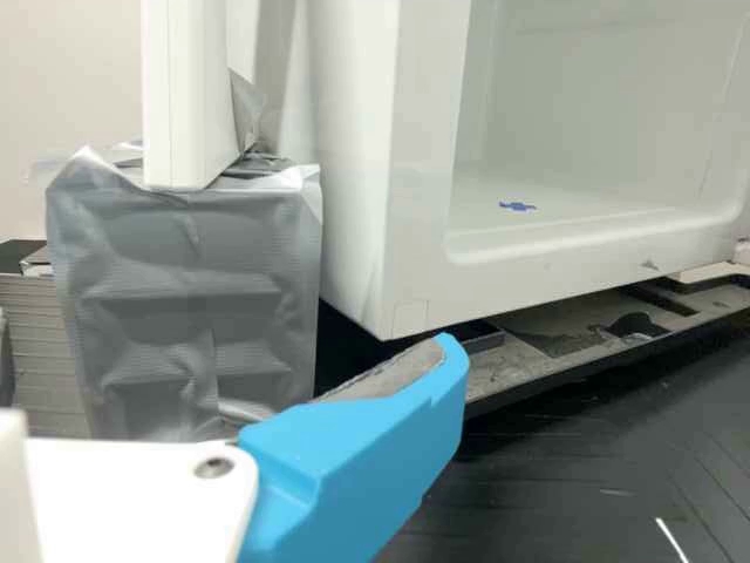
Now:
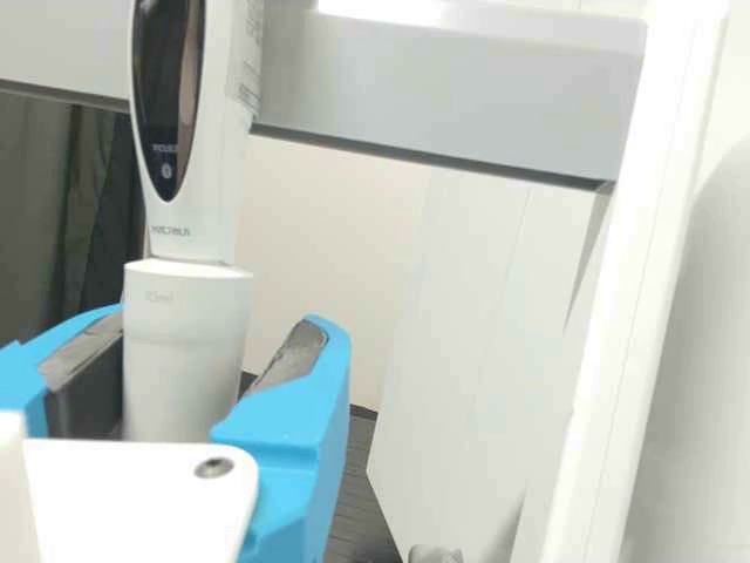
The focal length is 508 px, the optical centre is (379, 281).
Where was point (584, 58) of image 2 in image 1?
out of view
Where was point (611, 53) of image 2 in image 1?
out of view
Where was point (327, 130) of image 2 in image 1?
out of view
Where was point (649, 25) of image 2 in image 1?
out of view
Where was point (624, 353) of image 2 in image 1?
out of view
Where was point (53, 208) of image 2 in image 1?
out of view
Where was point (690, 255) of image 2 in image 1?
out of view
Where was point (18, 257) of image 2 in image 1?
out of view
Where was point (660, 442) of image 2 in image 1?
out of view
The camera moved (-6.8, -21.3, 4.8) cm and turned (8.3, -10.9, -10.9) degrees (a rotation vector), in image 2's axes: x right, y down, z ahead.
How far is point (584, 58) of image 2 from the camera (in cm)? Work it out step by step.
Same point in image 1: out of view, so can't triangulate
Estimated depth ≈ 15.4 cm
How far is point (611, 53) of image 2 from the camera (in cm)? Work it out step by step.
Same point in image 1: out of view, so can't triangulate
Estimated depth ≈ 15.3 cm
